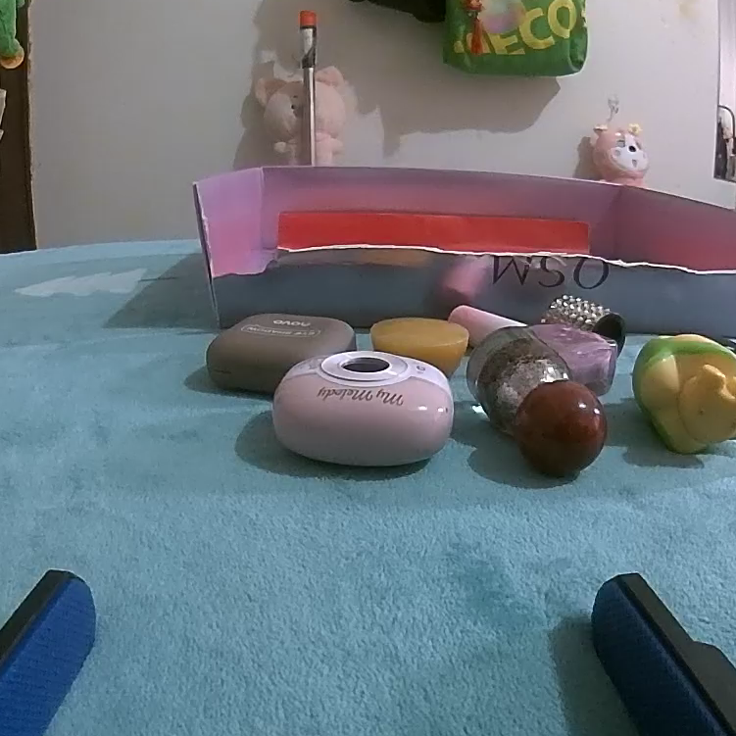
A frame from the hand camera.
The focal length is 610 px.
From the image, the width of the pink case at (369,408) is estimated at 4.9 centimetres.
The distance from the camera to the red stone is 15.3 centimetres.
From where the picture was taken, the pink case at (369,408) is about 15.7 centimetres away.
